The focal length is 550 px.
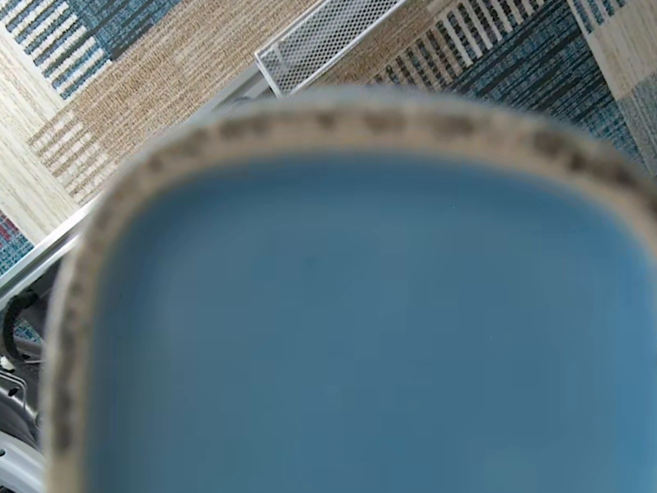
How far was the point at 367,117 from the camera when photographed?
2.35 inches

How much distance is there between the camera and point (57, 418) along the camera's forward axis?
62mm

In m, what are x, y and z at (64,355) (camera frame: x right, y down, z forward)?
(-0.031, 0.012, 0.064)

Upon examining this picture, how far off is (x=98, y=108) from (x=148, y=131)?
0.198 ft

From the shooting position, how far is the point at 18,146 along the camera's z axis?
0.657m

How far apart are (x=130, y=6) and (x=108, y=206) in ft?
2.170

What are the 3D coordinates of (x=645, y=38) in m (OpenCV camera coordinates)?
(0.386, -0.231, 0.713)

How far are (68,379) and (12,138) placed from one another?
69.3 centimetres

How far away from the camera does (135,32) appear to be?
651 mm

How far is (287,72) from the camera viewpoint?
2.032ft

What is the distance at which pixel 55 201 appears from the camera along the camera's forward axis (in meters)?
0.672

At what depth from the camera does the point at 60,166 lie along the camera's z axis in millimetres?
666

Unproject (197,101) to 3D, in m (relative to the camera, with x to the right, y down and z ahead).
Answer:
(-0.154, -0.155, 0.672)

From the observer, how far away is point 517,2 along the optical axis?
2.256ft

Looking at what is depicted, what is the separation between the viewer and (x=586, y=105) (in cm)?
71.8
